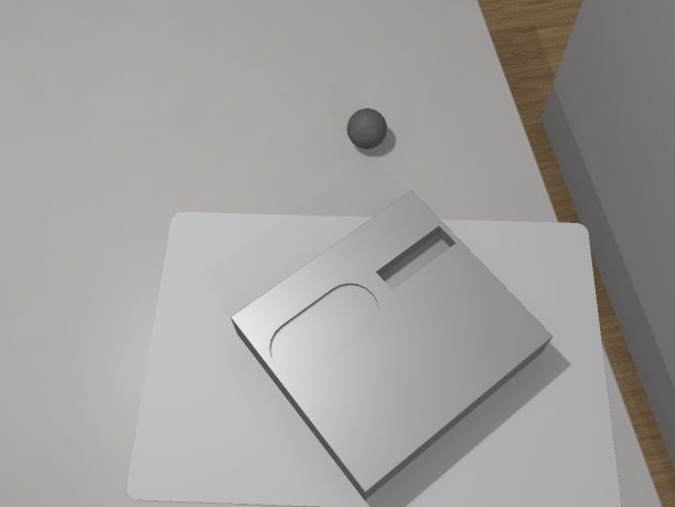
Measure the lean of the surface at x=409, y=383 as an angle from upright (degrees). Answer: roughly 90 degrees
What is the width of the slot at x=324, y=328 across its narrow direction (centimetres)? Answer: roughly 5 cm
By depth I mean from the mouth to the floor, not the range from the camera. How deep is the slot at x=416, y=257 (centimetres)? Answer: roughly 2 cm
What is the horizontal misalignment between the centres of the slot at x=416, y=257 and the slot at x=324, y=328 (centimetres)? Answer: roughly 11 cm
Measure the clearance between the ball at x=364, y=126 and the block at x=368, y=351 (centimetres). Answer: roughly 8 cm
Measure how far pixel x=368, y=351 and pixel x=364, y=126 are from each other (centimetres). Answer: roughly 25 cm
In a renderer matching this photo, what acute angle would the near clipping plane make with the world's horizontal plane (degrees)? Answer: roughly 27 degrees
